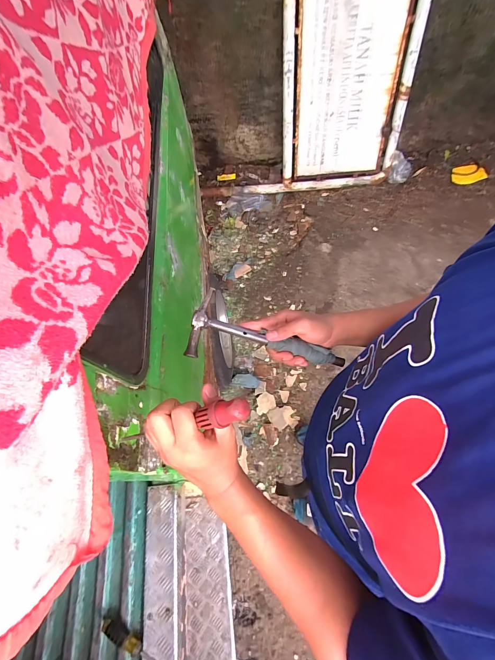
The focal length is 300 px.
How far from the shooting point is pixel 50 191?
34.3 cm

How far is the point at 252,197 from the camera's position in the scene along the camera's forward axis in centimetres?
190.2

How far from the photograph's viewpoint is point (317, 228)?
178.4cm

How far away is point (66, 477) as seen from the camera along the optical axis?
0.289 meters

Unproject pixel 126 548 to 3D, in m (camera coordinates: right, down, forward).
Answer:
(-0.328, 0.596, 0.814)

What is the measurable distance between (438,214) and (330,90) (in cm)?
89.9

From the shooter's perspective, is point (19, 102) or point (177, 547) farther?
point (177, 547)

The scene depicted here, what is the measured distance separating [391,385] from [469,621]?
0.163m

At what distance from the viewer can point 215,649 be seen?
34.39 inches

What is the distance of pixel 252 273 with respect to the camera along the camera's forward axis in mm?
1703

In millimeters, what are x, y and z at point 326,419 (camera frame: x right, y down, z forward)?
(107, 120, 401)

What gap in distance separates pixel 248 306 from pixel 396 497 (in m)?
1.427

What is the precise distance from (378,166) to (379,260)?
0.657 metres

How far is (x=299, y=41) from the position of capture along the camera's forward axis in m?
1.460

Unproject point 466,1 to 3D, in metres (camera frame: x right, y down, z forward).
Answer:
(1.035, -1.547, 1.443)

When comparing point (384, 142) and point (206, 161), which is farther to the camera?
point (206, 161)

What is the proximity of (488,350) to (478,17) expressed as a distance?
2231 mm

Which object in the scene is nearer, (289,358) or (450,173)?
(289,358)

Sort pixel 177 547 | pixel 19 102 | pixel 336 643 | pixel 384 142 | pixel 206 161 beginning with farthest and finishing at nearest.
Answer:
pixel 206 161
pixel 384 142
pixel 177 547
pixel 19 102
pixel 336 643

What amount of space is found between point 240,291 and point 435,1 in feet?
5.183

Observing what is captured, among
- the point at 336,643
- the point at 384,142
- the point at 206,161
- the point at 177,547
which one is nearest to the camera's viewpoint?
the point at 336,643

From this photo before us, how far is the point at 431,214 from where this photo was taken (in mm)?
1768

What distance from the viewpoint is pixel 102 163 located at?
45.7 cm
